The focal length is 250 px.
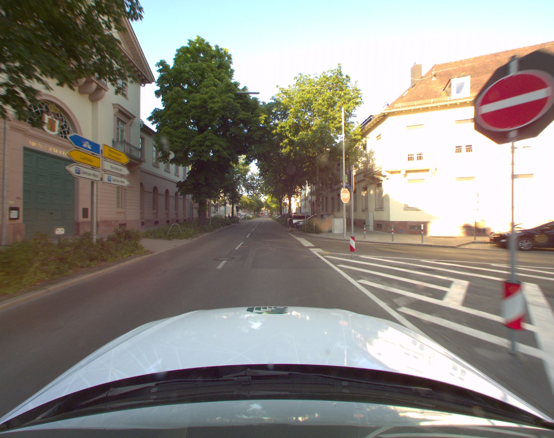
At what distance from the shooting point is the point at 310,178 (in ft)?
81.9

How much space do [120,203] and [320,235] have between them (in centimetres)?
1548

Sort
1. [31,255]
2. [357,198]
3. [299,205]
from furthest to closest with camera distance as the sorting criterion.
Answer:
[299,205] → [357,198] → [31,255]

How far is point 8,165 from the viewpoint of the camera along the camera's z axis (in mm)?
10060

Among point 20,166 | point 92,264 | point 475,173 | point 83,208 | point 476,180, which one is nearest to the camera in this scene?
point 92,264

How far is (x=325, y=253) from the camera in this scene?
10.0m

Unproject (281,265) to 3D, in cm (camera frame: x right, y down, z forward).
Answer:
(13, 135, 755)

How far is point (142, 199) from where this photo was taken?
22966 mm

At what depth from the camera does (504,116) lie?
2.89m

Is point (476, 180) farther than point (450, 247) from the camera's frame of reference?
Yes

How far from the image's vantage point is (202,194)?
21.5 metres

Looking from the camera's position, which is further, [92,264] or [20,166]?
[20,166]

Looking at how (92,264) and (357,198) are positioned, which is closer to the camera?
(92,264)

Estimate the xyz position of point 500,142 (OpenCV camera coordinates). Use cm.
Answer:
(1340, -455, 1576)

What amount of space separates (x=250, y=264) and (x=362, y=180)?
17646mm

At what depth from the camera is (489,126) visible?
300 centimetres

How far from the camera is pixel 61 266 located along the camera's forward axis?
6545 mm

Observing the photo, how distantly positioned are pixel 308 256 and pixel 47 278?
7.56m

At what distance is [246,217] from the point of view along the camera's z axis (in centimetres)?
6742

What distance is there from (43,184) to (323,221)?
18.2 m

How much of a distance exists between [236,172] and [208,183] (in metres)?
14.6

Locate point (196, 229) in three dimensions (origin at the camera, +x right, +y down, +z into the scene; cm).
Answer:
(-679, 84, 2070)

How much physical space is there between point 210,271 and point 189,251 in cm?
455
